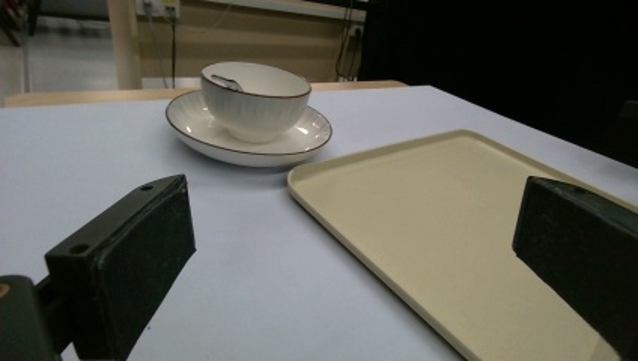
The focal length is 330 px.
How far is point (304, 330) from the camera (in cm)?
19.2
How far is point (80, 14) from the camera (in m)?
2.919
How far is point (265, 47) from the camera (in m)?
1.701
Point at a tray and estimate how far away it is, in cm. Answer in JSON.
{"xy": [416, 199], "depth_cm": 33.8}
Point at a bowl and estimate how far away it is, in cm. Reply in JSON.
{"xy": [252, 81], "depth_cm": 39.4}
